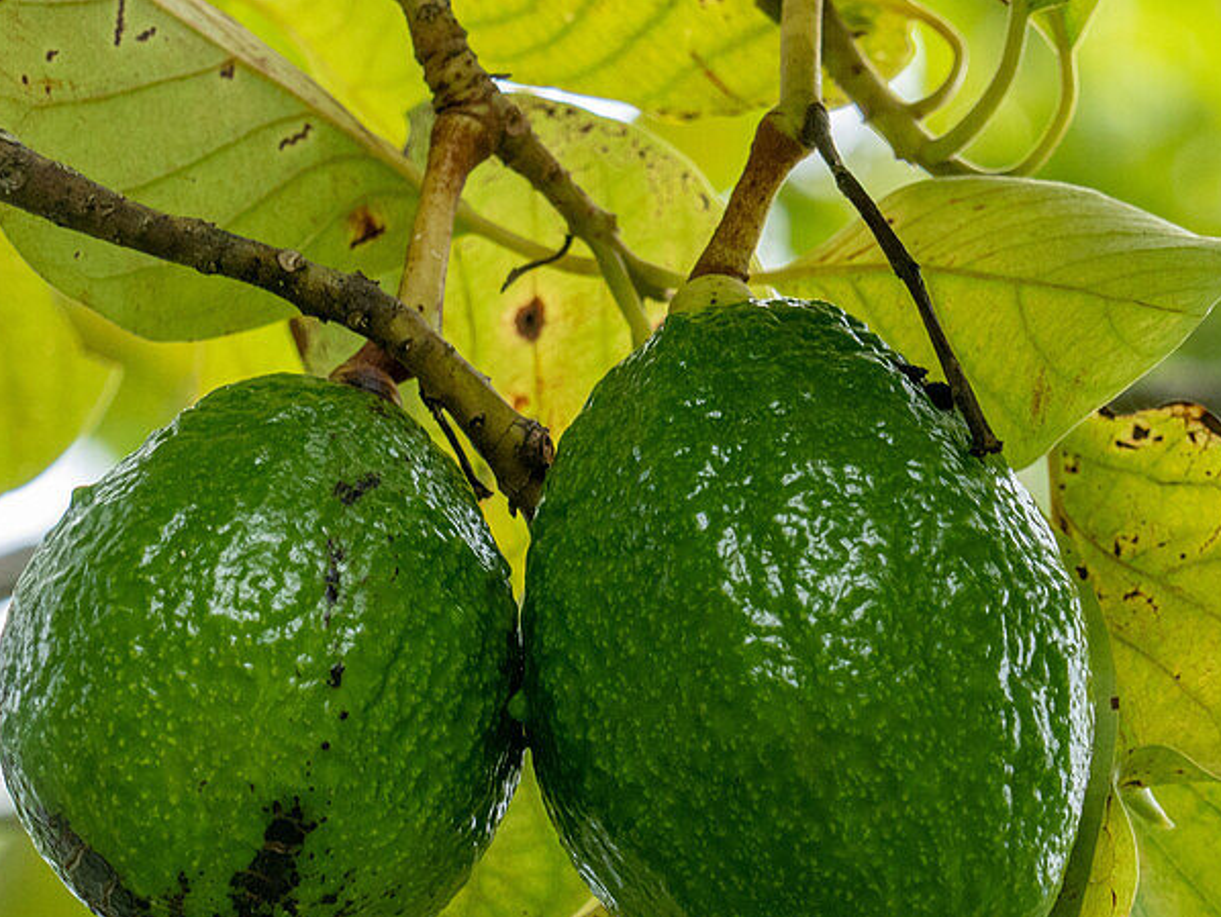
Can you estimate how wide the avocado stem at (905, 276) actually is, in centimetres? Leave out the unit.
0.4

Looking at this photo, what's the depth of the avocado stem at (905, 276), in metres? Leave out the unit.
0.482

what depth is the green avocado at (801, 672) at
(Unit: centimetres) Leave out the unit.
44.6

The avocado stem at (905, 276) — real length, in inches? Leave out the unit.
2.4

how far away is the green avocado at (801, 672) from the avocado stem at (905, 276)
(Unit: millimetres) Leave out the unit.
72

